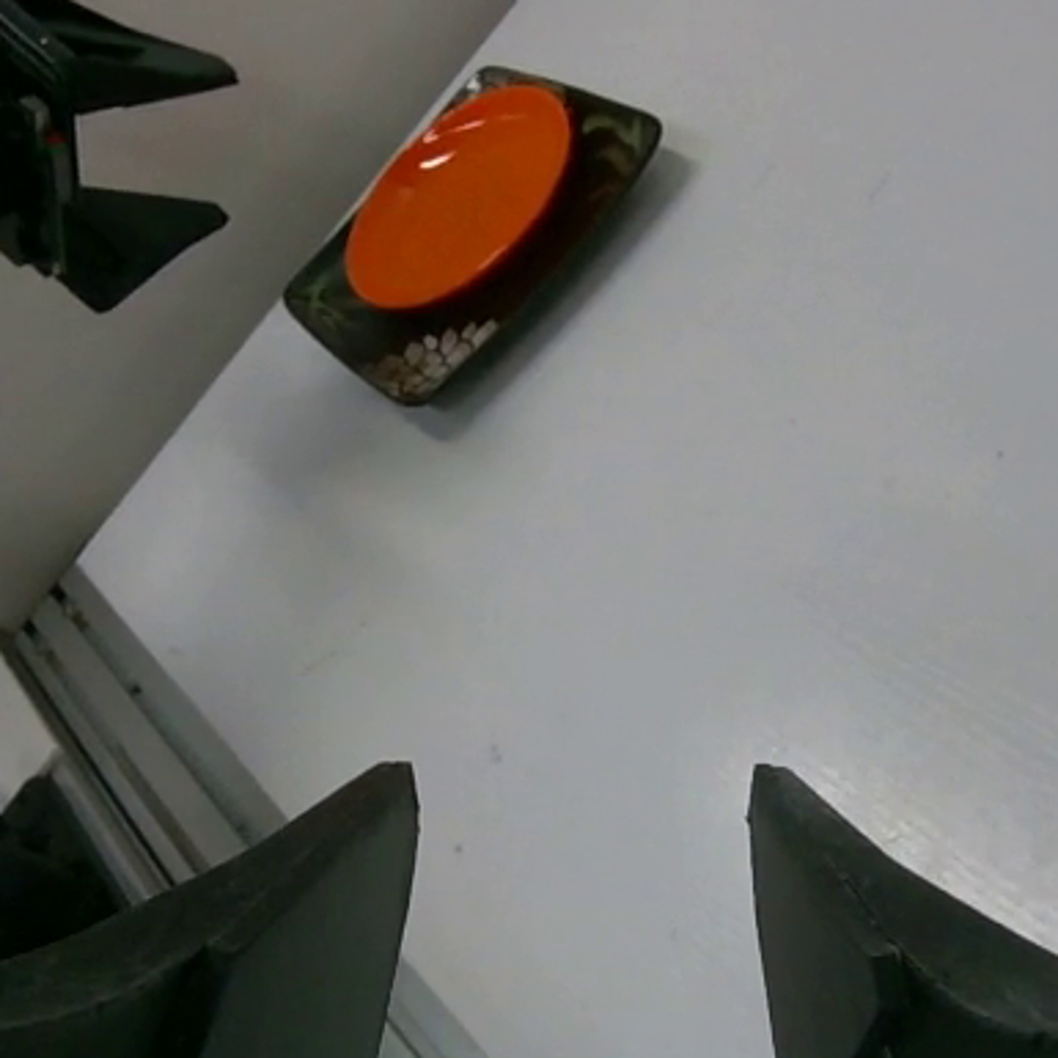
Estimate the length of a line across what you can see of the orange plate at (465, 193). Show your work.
Real size ≈ 15.0 cm
Opposite edges: (360, 297), (558, 99)
Size in pixels = √((558 − 360)² + (297 − 99)²) = 280 px
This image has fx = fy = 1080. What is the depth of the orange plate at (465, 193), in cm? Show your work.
Distance from the camera = focal length × real size / size in pixels = 1080 × 15.0 / 280 = 57.9 cm
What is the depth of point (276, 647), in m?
0.539
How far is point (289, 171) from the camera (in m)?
0.716
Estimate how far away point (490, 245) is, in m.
0.565
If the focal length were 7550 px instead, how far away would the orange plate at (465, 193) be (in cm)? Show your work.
Distance from the camera = focal length × real size / size in pixels = 7550 × 15.0 / 280 = 404.5 cm
